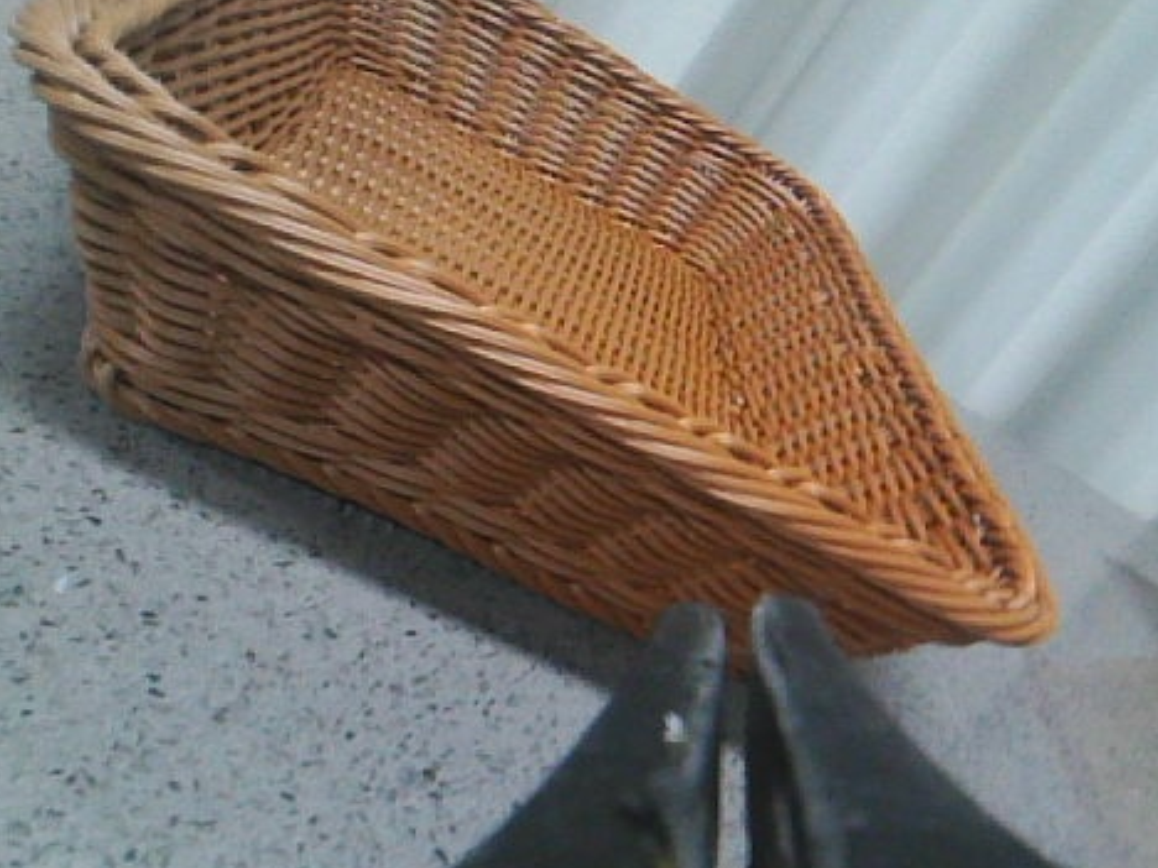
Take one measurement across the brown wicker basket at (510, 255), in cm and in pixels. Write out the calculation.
Physical size ≈ 24.2 cm
Edges: (15, 55), (992, 482)
Size in the image = √((992 − 15)² + (482 − 55)²) = 1066 px
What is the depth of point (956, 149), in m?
0.690
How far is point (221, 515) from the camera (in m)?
0.236
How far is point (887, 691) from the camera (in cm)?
34.9
